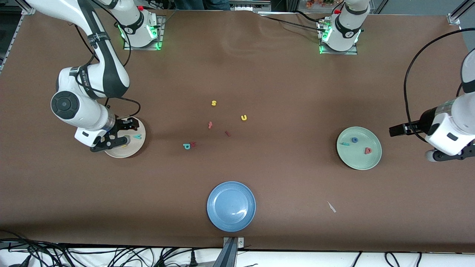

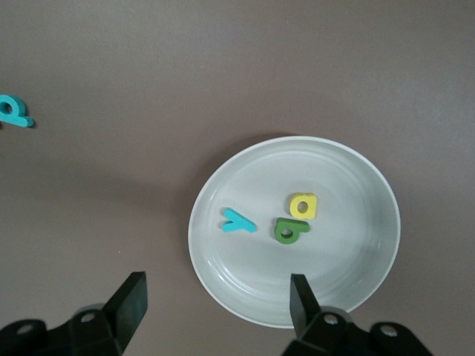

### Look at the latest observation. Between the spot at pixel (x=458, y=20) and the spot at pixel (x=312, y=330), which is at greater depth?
The spot at pixel (x=458, y=20) is further.

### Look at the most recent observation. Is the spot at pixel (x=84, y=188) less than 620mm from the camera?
yes

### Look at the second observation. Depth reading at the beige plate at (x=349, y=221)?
Close to 285mm.

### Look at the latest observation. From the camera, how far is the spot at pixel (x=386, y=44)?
It's about 246mm away.

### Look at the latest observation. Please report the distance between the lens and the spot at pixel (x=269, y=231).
Maybe 290mm.

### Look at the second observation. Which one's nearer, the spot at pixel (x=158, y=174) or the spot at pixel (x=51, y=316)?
I'd say the spot at pixel (x=158, y=174).

